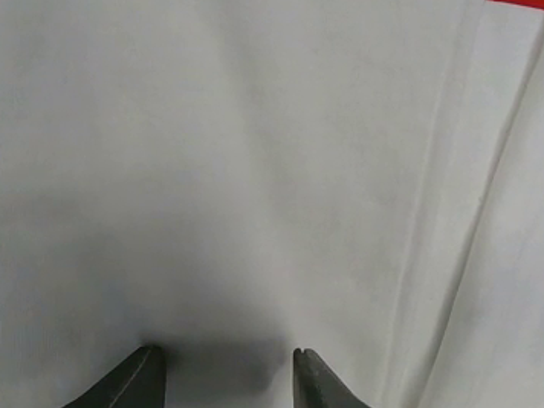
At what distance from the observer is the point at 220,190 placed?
142mm

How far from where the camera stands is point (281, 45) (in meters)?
0.137

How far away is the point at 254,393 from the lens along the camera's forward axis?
16.5cm

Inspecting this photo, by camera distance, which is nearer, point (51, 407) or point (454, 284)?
point (51, 407)

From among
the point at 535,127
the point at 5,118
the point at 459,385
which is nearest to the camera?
the point at 5,118

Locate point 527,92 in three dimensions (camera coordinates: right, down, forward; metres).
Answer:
(0.071, -0.031, 0.169)

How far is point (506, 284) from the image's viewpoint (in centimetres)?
18.7

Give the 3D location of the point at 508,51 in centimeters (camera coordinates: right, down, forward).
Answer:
(6.2, -4.0, 16.1)

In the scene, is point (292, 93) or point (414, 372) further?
point (414, 372)

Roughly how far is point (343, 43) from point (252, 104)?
26mm

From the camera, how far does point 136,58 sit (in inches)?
4.98

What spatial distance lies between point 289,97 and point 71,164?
0.052 m

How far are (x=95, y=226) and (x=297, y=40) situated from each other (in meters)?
0.062

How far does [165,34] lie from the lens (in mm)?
127

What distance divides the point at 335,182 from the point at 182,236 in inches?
1.61

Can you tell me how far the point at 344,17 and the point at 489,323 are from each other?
4.30 inches

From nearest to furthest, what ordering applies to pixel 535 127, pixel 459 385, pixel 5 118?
pixel 5 118 < pixel 535 127 < pixel 459 385

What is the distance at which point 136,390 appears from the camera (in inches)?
4.33

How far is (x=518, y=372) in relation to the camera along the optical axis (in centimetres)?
20.5

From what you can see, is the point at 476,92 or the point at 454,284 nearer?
the point at 476,92

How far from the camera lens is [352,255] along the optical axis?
0.529 ft

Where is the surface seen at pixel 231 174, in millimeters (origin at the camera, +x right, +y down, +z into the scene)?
(-10, -7, 142)
